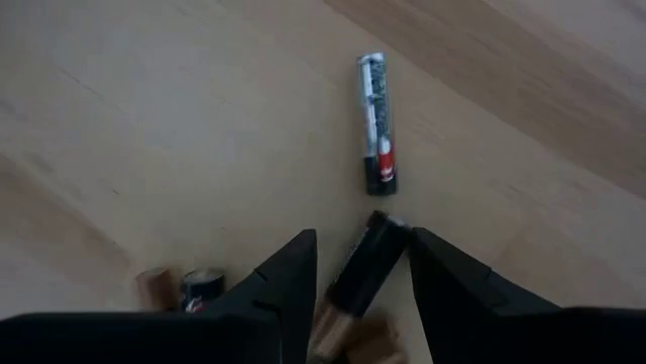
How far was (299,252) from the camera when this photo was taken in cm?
8.3

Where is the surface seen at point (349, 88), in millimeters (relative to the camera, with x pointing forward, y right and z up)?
(108, 8, 31)

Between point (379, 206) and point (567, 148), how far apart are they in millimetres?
64

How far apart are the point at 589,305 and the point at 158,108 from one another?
16.2 centimetres

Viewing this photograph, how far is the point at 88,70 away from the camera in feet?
0.37

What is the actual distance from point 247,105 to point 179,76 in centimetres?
2.6

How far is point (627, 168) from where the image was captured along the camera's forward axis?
0.10 metres

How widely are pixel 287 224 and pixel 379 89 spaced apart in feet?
0.18

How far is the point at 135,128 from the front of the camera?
4.50 inches

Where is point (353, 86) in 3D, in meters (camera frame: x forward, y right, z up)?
(0.108, 0.009, 0.032)

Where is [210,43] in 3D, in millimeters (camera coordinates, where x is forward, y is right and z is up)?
(110, -39, 47)

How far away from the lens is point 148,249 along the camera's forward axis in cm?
11.8

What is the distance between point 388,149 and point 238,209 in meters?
0.06

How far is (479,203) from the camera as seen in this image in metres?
0.11

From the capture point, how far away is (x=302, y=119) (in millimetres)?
110

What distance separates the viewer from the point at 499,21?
0.10 m

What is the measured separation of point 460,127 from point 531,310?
2.60 inches

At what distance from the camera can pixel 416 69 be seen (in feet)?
0.35
